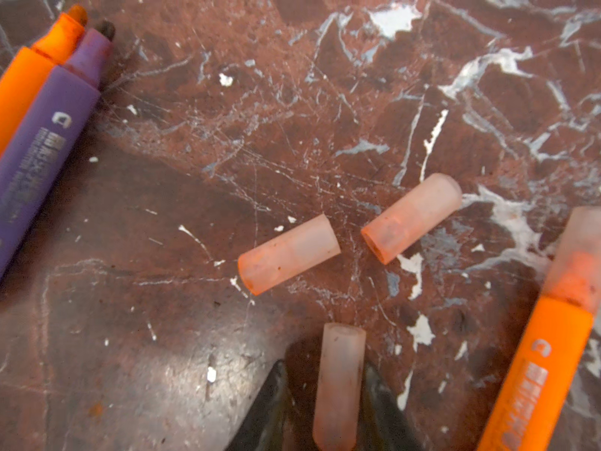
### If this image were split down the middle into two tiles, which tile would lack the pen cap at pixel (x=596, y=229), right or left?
left

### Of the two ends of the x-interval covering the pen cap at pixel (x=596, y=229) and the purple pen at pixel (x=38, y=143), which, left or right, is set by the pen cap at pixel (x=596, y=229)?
right

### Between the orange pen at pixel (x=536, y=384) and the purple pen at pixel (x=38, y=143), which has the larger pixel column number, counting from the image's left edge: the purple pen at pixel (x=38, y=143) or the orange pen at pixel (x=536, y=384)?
the orange pen

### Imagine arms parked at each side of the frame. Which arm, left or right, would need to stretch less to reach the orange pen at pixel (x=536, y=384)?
right

